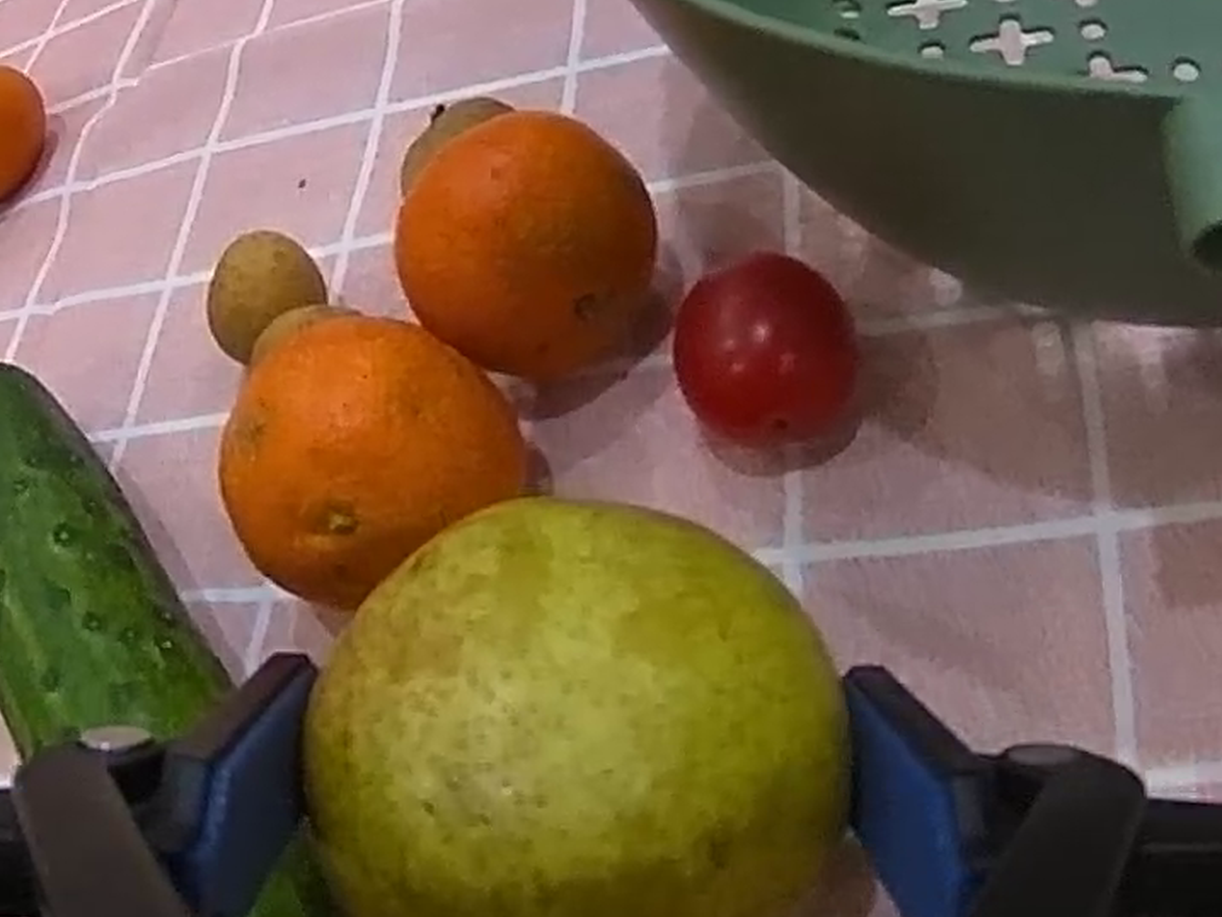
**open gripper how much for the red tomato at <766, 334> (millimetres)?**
27mm

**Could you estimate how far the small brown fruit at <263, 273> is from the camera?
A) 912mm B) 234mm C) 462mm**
B

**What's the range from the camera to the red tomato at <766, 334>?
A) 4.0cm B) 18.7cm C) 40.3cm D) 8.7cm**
B

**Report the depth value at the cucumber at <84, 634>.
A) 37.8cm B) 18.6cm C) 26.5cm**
B

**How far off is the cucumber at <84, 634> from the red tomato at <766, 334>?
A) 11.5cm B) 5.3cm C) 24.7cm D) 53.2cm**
A

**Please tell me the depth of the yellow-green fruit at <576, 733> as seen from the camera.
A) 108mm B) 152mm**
A

